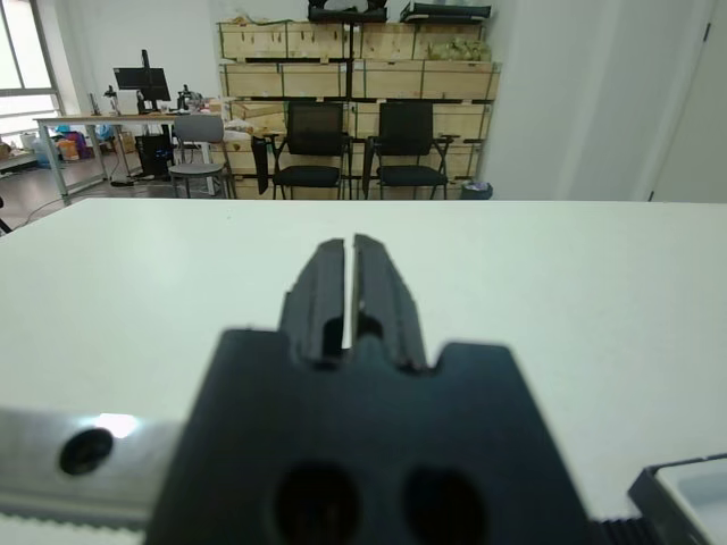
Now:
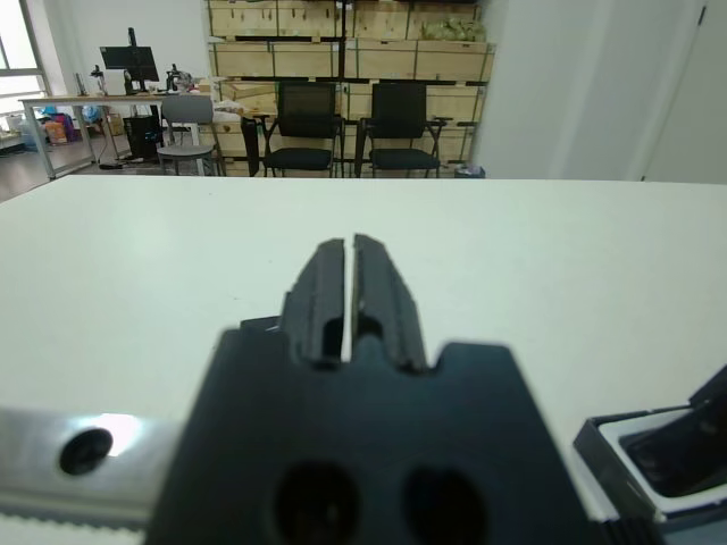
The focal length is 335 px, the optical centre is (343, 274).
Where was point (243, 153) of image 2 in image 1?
[253, 171]
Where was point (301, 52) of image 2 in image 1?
[310, 73]
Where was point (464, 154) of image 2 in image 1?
[471, 171]
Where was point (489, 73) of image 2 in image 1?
[494, 91]
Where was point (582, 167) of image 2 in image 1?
[590, 183]
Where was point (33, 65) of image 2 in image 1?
[47, 84]
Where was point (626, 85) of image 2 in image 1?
[632, 102]
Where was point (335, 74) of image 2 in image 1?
[343, 94]
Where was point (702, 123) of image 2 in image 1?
[711, 139]
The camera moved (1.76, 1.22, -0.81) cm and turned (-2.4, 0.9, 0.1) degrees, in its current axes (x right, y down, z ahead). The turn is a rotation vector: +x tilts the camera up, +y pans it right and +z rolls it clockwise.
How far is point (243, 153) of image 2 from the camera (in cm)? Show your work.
In image 1: (253, 171)
Lens distortion: small
Without the rotation = (253, 171) rotated by (2.4, -0.9, -0.1) degrees = (246, 155)
Disparity in x = 246 - 243 = 3 px, too small to triangulate
Depth ≈ 266.0 cm
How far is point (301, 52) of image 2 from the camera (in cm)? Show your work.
In image 1: (310, 73)
Lens distortion: small
Without the rotation = (310, 73) rotated by (2.4, -0.9, -0.1) degrees = (303, 53)
Disparity in x = 303 - 301 = 2 px, too small to triangulate
Depth ≈ 259.8 cm
